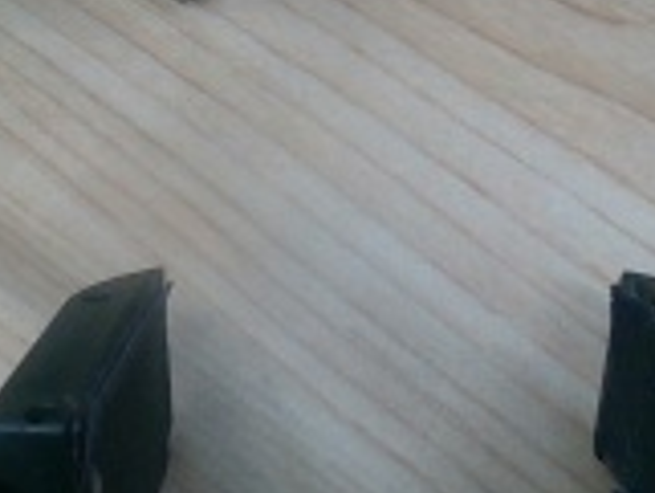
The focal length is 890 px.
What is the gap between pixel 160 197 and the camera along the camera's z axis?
127mm

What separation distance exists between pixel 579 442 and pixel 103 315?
0.060 m

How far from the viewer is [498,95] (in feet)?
0.457

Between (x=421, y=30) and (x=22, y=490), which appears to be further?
(x=421, y=30)

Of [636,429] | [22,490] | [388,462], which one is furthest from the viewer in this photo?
[388,462]

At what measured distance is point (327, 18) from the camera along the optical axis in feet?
0.484

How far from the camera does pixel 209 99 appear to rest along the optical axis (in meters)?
0.137

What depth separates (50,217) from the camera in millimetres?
124

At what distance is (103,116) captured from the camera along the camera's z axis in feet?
0.442

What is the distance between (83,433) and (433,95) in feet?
0.294

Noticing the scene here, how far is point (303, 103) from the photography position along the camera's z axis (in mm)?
137

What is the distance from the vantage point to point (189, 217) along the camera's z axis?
12.5 centimetres

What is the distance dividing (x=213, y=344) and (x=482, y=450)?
0.036 m

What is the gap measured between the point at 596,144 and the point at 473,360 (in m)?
0.042

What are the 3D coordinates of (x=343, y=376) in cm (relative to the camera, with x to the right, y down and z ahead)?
(0.2, 1.7, 11.2)

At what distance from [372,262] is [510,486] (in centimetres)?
3.5

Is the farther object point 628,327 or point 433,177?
point 433,177

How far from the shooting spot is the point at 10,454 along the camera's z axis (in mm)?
64

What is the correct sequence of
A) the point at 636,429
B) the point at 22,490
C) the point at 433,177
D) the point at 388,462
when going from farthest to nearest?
1. the point at 433,177
2. the point at 388,462
3. the point at 636,429
4. the point at 22,490

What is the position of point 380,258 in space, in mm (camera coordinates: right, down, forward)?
(7, 2, 122)

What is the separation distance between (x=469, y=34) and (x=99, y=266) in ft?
0.231

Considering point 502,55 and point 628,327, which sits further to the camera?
point 502,55

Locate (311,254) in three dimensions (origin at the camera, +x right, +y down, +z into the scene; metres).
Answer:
(-0.002, 0.001, 0.122)
